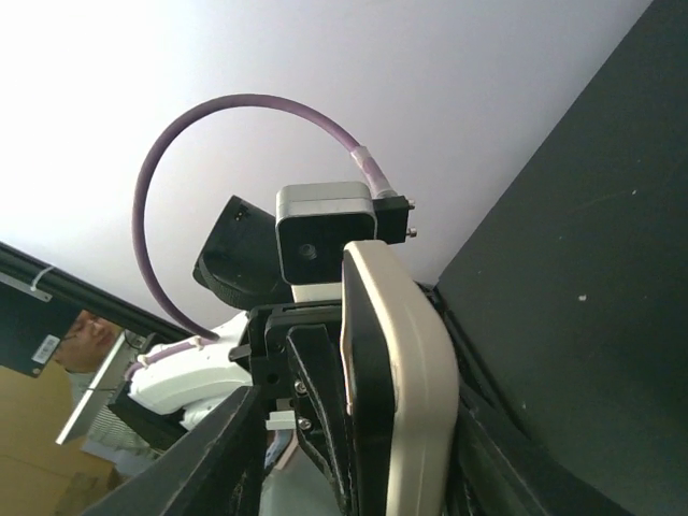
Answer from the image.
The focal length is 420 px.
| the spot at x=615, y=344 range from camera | 33.6 centimeters |
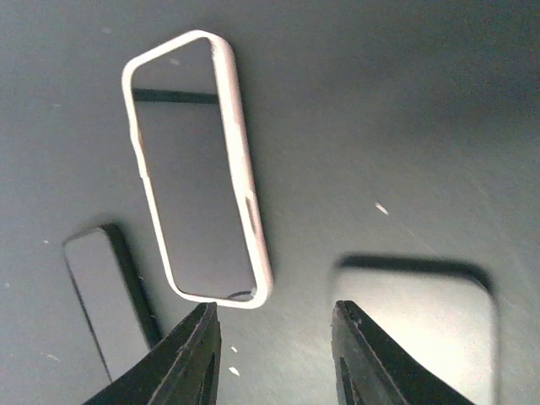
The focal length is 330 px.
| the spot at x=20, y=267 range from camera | 36.4 centimeters |
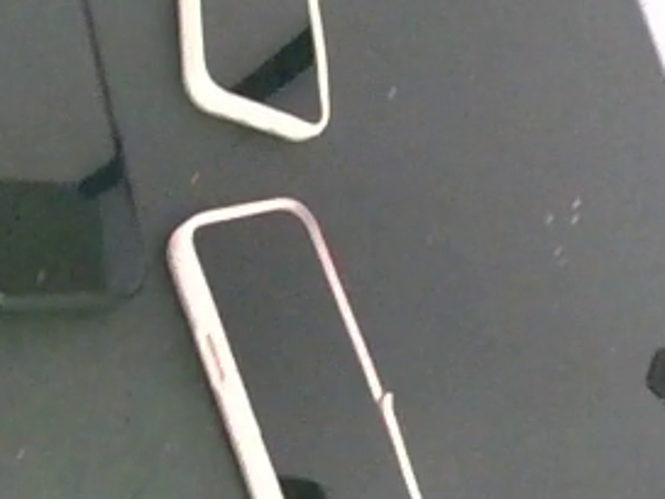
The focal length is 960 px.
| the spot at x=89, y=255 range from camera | 32.5 centimeters |
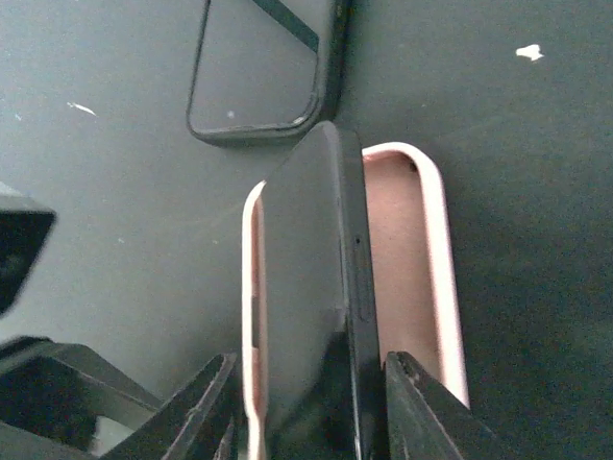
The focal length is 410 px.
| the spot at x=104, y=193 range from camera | 24.6 centimeters |
